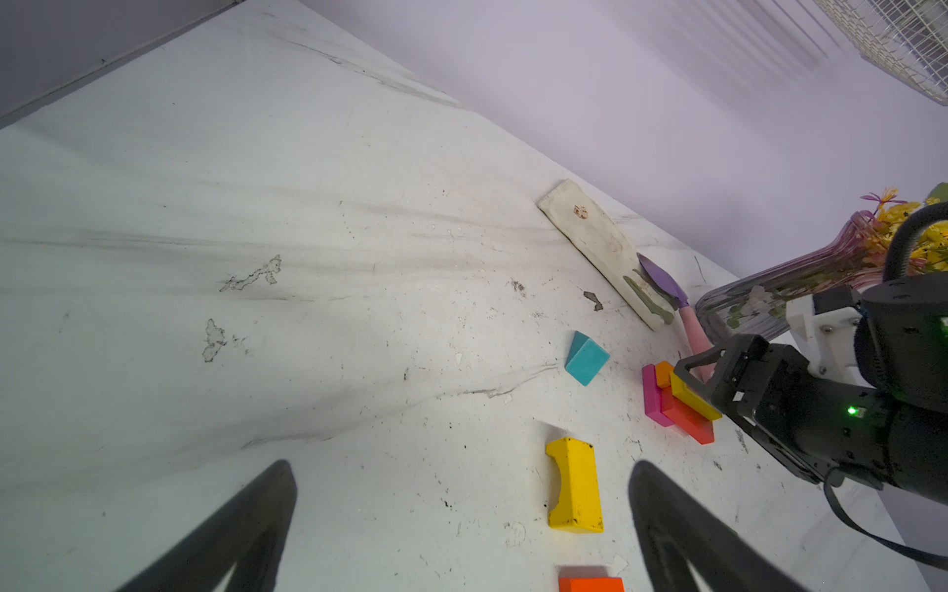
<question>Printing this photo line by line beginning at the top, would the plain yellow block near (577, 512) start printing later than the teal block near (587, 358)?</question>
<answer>Yes.</answer>
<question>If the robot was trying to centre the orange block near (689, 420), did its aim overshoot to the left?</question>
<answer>Yes.</answer>
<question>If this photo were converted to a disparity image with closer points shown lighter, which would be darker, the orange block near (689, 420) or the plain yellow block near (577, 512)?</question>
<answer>The orange block.</answer>
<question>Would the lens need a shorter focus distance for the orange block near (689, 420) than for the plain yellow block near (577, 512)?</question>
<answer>No.</answer>
